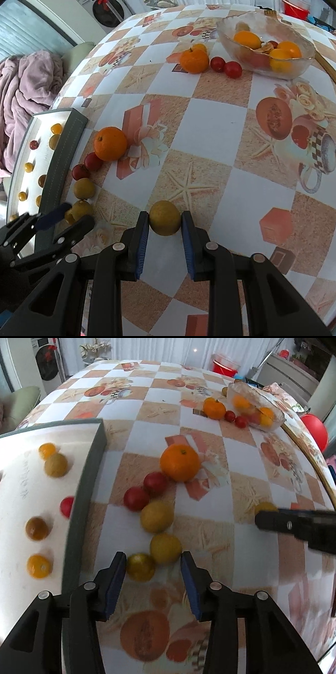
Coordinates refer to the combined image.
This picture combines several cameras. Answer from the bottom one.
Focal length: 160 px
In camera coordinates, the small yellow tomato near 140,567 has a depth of 11.4 centimetres.
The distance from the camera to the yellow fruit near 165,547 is 11.6 centimetres.
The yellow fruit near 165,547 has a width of 2.5 centimetres.
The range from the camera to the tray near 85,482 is 12.5 centimetres.
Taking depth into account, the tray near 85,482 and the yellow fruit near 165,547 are 8.5 centimetres apart.
